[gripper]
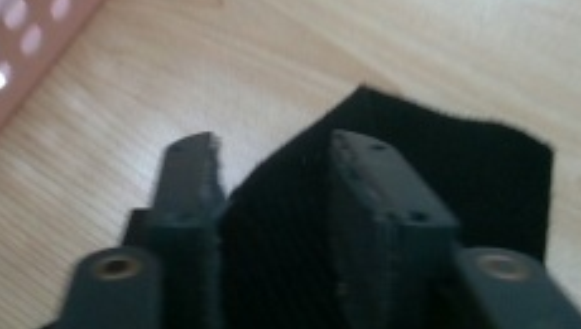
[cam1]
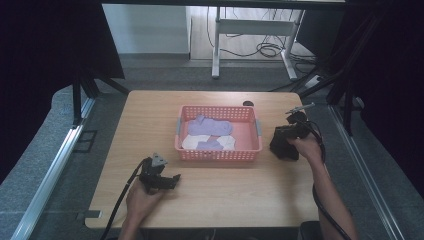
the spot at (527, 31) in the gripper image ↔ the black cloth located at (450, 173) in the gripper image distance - 6.6 cm
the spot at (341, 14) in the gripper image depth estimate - 20.2 cm
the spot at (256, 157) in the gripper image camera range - 18.2 cm
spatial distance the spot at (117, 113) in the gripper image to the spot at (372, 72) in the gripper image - 9.0 cm
